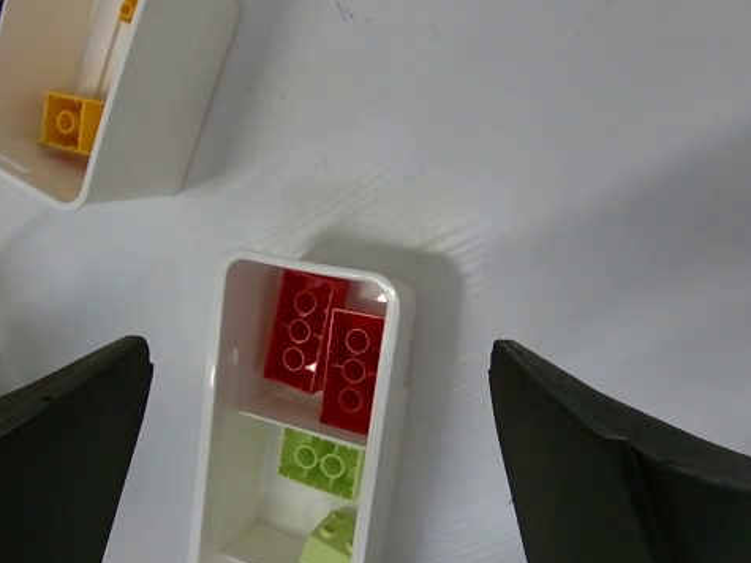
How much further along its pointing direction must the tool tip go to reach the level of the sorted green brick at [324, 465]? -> 5.6 centimetres
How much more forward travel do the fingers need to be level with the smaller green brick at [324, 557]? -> 1.5 centimetres
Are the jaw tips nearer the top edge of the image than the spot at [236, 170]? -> no
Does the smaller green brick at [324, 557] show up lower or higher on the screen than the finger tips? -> lower
